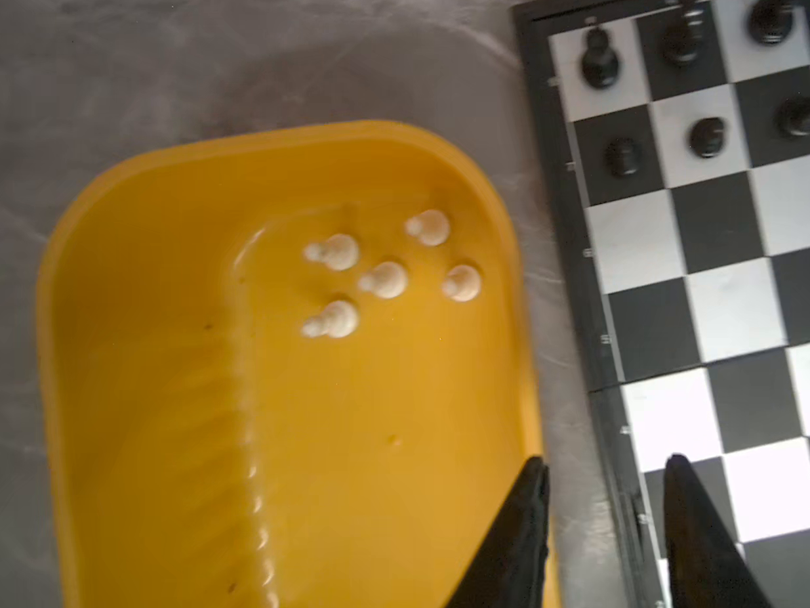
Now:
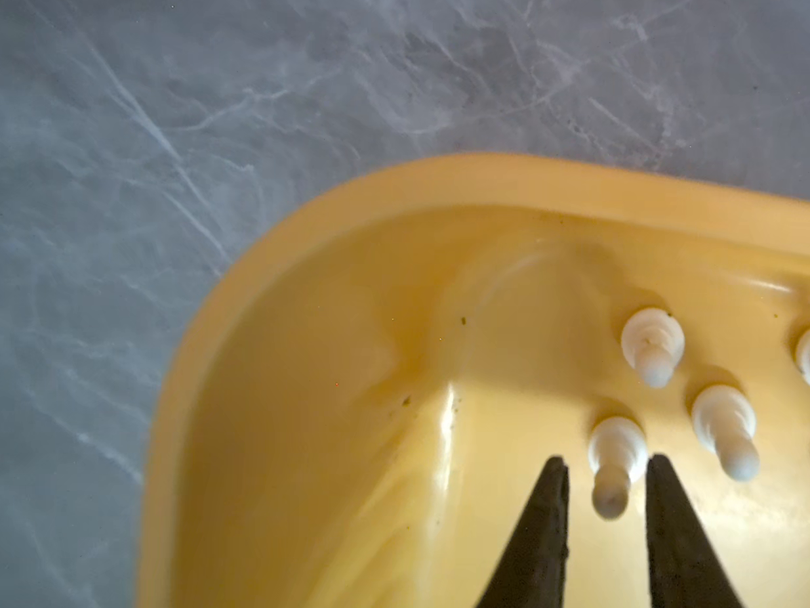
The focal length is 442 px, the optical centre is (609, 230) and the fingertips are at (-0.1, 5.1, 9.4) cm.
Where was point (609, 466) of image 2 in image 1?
[331, 327]
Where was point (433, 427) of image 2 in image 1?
[237, 345]
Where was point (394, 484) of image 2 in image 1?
[213, 379]
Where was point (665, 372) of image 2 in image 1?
[341, 260]
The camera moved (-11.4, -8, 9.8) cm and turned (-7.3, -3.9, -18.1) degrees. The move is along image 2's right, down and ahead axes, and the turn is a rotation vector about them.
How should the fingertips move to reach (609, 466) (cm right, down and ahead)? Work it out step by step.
In image 1: (331, 327)
Lens distortion: small
Without the rotation = (331, 327) rotated by (7.3, 3.9, 18.1) degrees = (366, 186)
Parallax in y = 186 - 466 = -280 px
Pixels from centre = 186 - 230 = -44 px
Depth = (focal length × move down - pixels from centre × move ahead) / parallax = (442 × (-8) - (-44) × 9.8) / (-280) = (-3536 - (-431.2)) / (-280) = -3104.8 / (-280) = 11.1 cm
Right of the camera ≈ 0.0 cm
Down from the camera ≈ 5.5 cm
Offset = (right, down, depth) - fingertips = (0.0, 5.5, 11.1) - (-0.1, 5.1, 9.4) = (0.1, 0.4, 1.7) cm
Between the fingers? maybe
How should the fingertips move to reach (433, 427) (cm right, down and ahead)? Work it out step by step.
In image 1: (237, 345)
Lens distortion: small
Without the rotation = (237, 345) rotated by (7.3, 3.9, 18.1) degrees = (281, 175)
Parallax in y = 175 - 427 = -252 px
Pixels from centre = 175 - 230 = -55 px
Depth = (focal length × move down - pixels from centre × move ahead) / parallax = (442 × (-8) - (-55) × 9.8) / (-252) = (-3536 - (-539)) / (-252) = -2997 / (-252) = 11.9 cm
Right of the camera ≈ -4.7 cm
Down from the camera ≈ 5.0 cm
Offset = (right, down, depth) - fingertips = (-4.7, 5.0, 11.9) - (-0.1, 5.1, 9.4) = (-4.6, -0.1, 2.5) cm
Between the fingers? no
